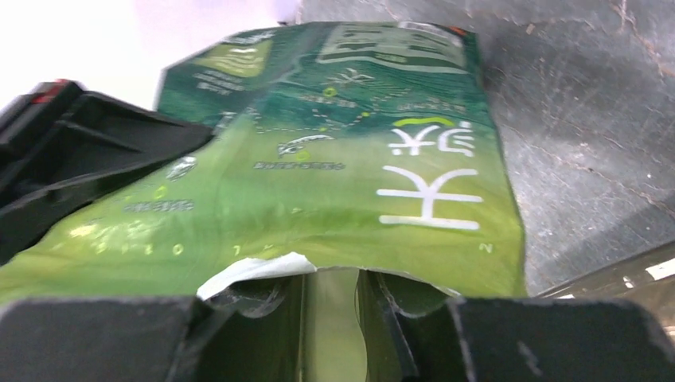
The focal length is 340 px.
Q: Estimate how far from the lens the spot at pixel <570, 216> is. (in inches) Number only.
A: 8.7
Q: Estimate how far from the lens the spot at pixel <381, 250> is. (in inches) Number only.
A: 3.7
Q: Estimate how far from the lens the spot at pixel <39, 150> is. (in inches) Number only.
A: 7.0
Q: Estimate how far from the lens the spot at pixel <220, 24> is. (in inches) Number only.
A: 23.1
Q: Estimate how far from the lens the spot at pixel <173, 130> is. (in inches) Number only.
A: 7.5
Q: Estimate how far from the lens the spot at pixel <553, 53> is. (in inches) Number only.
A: 8.2
